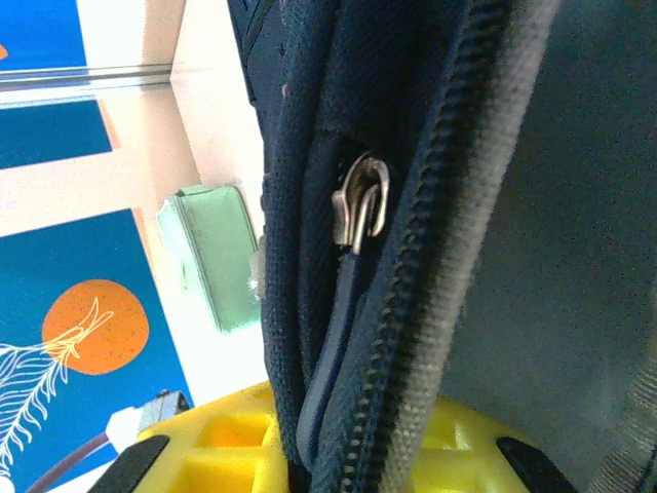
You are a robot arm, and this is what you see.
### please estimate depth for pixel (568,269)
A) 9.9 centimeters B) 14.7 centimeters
A)

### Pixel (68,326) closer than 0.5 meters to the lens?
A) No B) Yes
A)

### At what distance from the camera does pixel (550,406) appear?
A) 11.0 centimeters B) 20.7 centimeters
A)

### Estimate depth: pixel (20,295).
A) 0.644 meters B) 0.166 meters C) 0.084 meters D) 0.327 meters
A)

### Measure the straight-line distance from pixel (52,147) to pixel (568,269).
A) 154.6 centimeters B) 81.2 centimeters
B)

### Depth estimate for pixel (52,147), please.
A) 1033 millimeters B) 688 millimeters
B)

